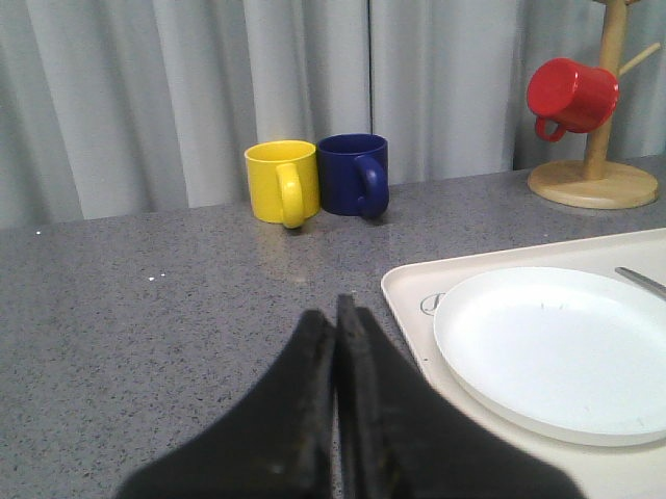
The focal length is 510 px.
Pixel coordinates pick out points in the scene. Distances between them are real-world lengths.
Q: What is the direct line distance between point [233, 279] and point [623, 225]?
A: 42.1 centimetres
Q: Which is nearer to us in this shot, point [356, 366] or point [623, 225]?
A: point [356, 366]
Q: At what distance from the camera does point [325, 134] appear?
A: 69.2 centimetres
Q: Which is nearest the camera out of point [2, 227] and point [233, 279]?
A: point [233, 279]
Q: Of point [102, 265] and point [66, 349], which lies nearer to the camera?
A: point [66, 349]
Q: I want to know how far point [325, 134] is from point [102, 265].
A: 32.2 centimetres
